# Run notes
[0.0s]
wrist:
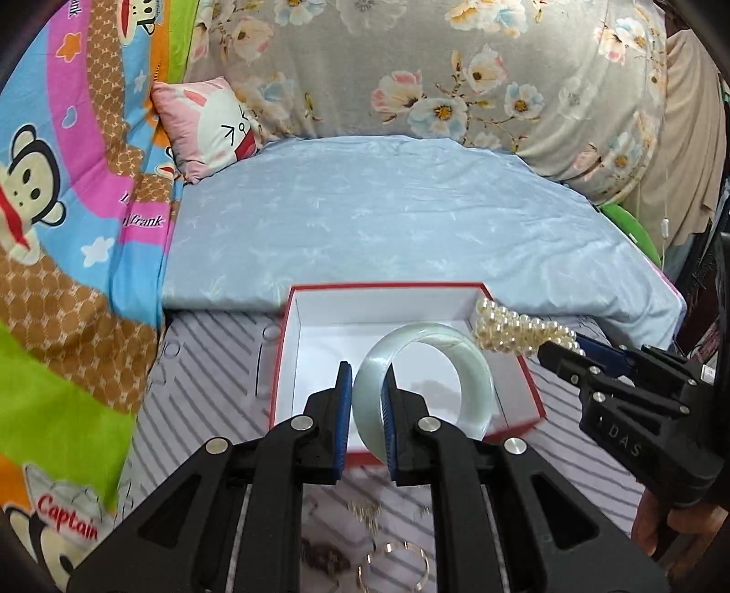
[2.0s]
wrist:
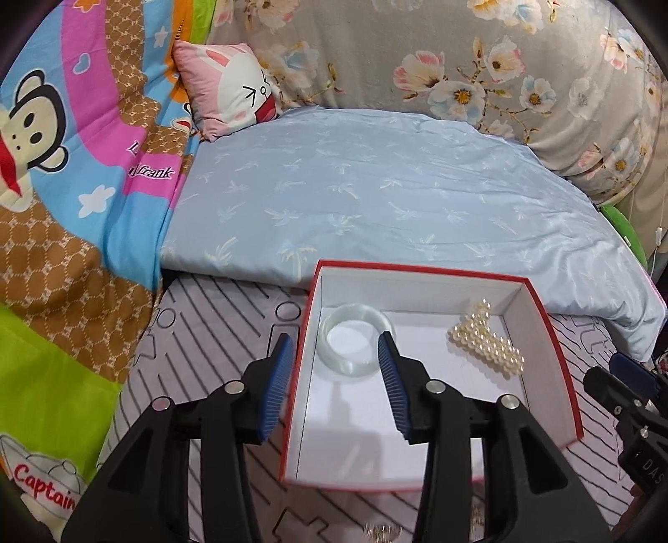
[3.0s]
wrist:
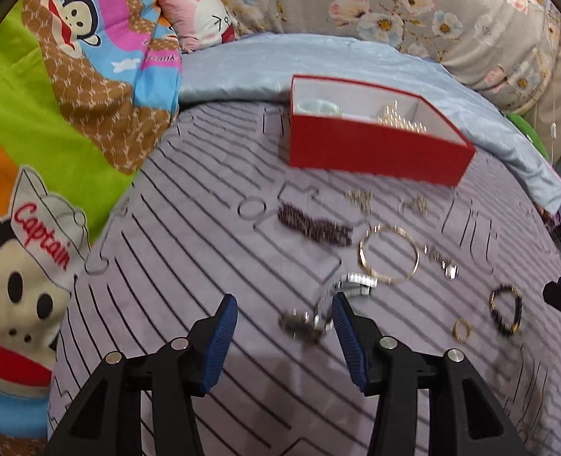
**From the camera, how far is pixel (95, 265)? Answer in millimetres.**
From the lens, pixel (95, 265) is about 167 mm away.

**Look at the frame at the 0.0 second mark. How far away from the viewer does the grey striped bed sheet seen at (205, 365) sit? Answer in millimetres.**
Measured from the camera, the grey striped bed sheet seen at (205, 365) is 288 mm away.

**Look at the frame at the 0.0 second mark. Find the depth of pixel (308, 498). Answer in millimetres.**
From where the picture was taken, pixel (308, 498) is about 195 mm away.

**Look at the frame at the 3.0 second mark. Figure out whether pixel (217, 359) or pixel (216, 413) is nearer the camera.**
Of pixel (217, 359) and pixel (216, 413), the one nearer the lens is pixel (217, 359).

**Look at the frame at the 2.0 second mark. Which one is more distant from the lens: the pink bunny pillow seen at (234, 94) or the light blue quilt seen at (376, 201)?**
As for the pink bunny pillow seen at (234, 94) and the light blue quilt seen at (376, 201), the farther away is the pink bunny pillow.

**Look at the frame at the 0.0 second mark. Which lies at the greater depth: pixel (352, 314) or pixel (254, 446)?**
Comparing pixel (254, 446) and pixel (352, 314), the more distant object is pixel (352, 314).

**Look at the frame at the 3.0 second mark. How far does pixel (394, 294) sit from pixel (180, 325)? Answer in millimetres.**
The Euclidean distance from pixel (180, 325) to pixel (394, 294) measures 162 mm.

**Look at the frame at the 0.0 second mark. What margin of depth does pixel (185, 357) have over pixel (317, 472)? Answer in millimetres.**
The additional distance from the camera to pixel (185, 357), beyond pixel (317, 472), is 231 mm.

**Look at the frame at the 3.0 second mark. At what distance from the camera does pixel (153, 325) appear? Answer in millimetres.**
From the lens, pixel (153, 325) is about 142 mm away.

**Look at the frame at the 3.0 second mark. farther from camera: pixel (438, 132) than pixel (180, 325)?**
Yes

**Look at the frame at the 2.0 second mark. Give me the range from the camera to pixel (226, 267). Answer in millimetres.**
The camera sees pixel (226, 267) at a depth of 265 mm.

